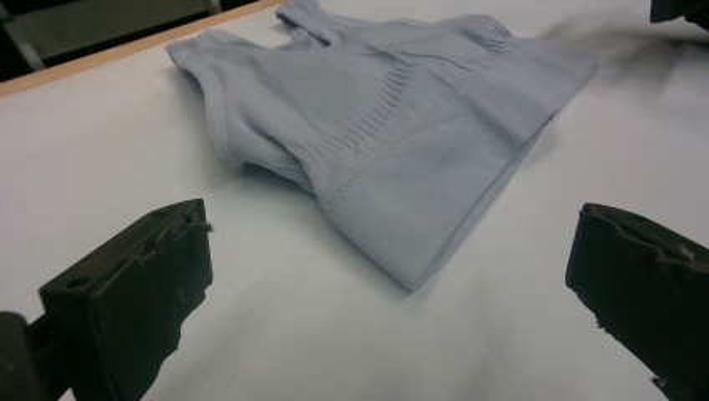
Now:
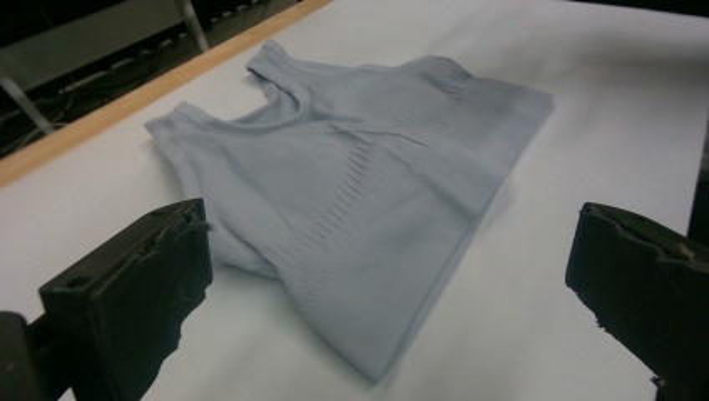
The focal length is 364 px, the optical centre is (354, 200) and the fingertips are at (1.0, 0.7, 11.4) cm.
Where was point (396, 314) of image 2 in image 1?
[434, 226]
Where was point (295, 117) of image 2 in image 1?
[327, 47]
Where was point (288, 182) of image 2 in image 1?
[318, 95]
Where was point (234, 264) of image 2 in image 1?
[256, 163]
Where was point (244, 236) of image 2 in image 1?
[269, 130]
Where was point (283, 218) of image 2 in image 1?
[311, 127]
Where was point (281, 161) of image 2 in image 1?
[313, 74]
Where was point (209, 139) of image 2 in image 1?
[237, 51]
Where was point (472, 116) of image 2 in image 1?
[513, 65]
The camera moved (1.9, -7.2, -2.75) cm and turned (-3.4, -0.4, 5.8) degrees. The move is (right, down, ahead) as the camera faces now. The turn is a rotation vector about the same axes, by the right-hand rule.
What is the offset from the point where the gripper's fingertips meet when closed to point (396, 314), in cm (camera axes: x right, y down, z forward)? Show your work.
Same point in image 1: (434, 226)
Lens distortion: small
Corrected for the turn = (434, 226) rotated by (3.4, 0.4, -5.8) degrees = (438, 196)
Disparity in y = 196 - 314 = -118 px
Pixels from centre = 196 - 200 = -4 px
Depth = (focal length * move down - pixels from centre * move ahead) / disparity = (364 * (-7.2) - (-4) * (-2.75)) / (-118) = (-2620.8 - 11) / (-118) = -2631.8 / (-118) = 22.3 cm
Right of the camera = (x - centre x) * depth / focal length = (396 - 354) * 22.3 / 364 = 2.6 cm
Down from the camera = (y - centre y) * depth / focal length = (314 - 200) * 22.3 / 364 = 7.0 cm
Offset = (right, down, depth) - fingertips = (2.6, 7.0, 22.3) - (1.0, 0.7, 11.4) = (1.6, 6.3, 10.9) cm
Would the fingertips close on that exact spot? no
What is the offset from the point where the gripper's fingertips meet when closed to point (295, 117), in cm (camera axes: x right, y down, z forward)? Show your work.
Same point in image 1: (327, 47)
Lens distortion: small
Corrected for the turn = (327, 47) rotated by (3.4, 0.4, -5.8) degrees = (312, 25)
Disparity in y = 25 - 117 = -92 px
Pixels from centre = 25 - 200 = -175 px
Depth = (focal length * move down - pixels from centre * move ahead) / disparity = (364 * (-7.2) - (-175) * (-2.75)) / (-92) = (-2620.8 - 481.25) / (-92) = -3102.05 / (-92) = 33.7 cm
Right of the camera = (x - centre x) * depth / focal length = (295 - 354) * 33.7 / 364 = -5.5 cm
Down from the camera = (y - centre y) * depth / focal length = (117 - 200) * 33.7 / 364 = -7.7 cm
Offset = (right, down, depth) - fingertips = (-5.5, -7.7, 33.7) - (1.0, 0.7, 11.4) = (-6.5, -8.4, 22.3) cm
Would the fingertips close on that exact spot? no
